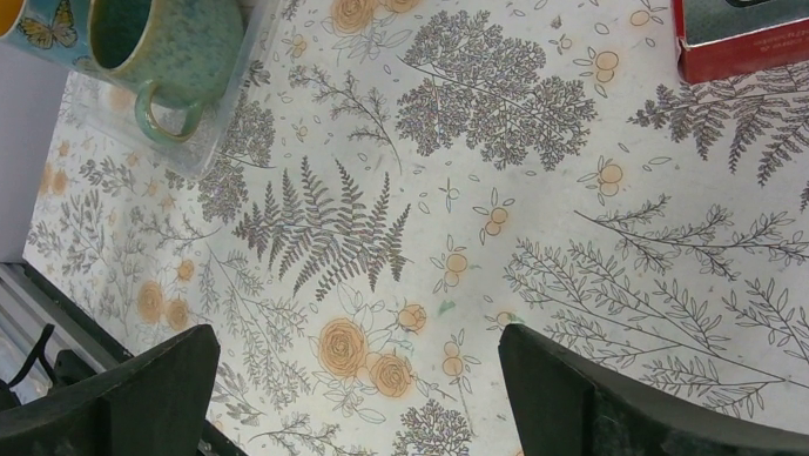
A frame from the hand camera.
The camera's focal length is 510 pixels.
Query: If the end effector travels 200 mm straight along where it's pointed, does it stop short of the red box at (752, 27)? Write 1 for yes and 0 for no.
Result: 0
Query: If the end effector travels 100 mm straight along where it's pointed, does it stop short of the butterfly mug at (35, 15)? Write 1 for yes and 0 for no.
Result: 1
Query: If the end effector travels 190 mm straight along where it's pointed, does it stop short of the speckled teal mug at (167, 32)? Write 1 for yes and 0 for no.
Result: 1
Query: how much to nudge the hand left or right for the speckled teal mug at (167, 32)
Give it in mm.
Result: left: 131
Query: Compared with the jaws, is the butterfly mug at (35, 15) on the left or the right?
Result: left
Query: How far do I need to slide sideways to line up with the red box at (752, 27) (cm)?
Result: right: 15.4
